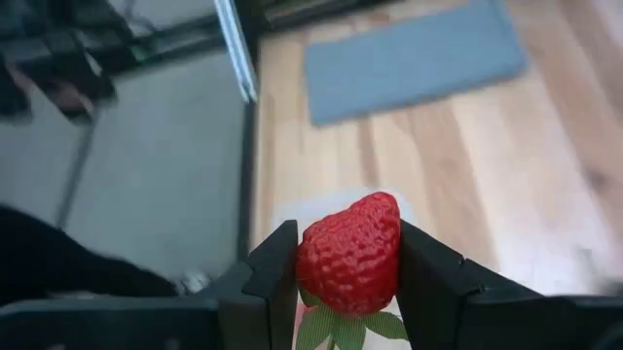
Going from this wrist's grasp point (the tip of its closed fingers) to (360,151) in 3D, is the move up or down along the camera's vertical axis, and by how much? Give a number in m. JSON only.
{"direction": "up", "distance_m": 0.047}

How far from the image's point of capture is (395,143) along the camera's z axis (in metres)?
0.34

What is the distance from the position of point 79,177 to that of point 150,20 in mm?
1277

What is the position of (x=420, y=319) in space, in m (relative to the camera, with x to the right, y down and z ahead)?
(0.027, 0.035, 0.077)

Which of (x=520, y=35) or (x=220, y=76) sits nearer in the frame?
(x=520, y=35)

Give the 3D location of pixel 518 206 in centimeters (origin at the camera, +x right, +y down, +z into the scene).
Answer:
(18.3, 2.6, 27.7)

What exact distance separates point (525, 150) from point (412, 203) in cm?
11.6

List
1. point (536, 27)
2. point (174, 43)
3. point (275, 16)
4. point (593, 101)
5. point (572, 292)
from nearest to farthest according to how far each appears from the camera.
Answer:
point (572, 292)
point (593, 101)
point (536, 27)
point (275, 16)
point (174, 43)

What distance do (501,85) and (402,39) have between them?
0.12 metres

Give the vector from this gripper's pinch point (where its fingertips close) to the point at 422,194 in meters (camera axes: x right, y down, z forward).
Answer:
(0.097, -0.001, 0.196)

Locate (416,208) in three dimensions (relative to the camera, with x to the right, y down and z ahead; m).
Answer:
(0.100, 0.030, 0.302)

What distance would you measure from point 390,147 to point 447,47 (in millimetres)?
133

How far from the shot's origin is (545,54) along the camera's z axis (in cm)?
32.6

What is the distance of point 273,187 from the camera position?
356 millimetres

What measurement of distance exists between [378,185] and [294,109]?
14.5cm

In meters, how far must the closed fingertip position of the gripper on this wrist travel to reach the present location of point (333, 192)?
0.22

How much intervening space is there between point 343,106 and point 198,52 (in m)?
0.26

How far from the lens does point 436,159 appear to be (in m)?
0.32

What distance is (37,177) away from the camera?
154.7 centimetres

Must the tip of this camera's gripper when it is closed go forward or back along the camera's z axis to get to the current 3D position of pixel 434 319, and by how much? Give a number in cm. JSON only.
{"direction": "back", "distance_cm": 3.9}

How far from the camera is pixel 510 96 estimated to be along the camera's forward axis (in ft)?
1.05

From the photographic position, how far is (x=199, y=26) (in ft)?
1.58

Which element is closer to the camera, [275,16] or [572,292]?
[572,292]

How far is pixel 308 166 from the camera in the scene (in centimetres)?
35.4

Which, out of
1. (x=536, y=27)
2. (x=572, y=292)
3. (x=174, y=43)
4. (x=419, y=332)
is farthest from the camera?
(x=174, y=43)

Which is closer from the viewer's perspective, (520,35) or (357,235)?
(357,235)

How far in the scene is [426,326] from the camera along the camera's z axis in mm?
74
